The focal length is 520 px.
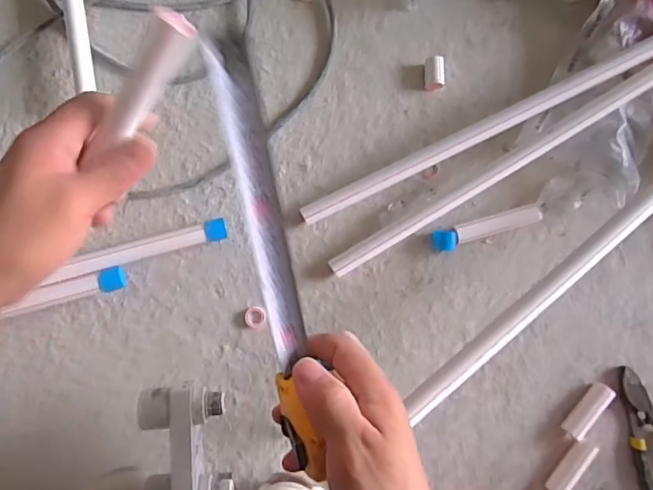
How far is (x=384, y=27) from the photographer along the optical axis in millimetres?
575

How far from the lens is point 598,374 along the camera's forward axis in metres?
0.588

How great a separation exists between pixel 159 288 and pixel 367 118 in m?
0.289

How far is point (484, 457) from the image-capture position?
1.858ft

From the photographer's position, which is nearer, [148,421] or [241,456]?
[148,421]

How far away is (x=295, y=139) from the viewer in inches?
22.10

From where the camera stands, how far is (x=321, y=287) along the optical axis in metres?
0.556

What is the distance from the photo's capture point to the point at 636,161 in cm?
56.6

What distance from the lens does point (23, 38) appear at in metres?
0.528

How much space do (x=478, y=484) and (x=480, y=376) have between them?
10.7cm

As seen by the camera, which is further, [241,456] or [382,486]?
[241,456]

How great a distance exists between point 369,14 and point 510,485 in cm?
52.7

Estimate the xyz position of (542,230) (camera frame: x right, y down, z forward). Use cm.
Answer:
(23.7, -1.8, 58.8)

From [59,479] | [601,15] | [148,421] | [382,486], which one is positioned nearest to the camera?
[382,486]

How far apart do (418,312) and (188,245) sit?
25.3 centimetres

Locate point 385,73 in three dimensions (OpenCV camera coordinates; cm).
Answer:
(6.6, -19.4, 57.4)

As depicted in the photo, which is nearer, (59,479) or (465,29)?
(59,479)

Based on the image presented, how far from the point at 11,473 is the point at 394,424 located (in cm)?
41.4

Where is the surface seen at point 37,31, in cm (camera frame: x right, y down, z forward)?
(-31.7, -23.4, 53.2)

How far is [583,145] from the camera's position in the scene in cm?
58.0

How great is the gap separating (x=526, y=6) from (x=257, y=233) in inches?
19.20

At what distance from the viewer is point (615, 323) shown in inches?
23.33

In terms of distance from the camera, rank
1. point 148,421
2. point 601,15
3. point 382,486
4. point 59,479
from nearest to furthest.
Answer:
point 382,486
point 148,421
point 59,479
point 601,15
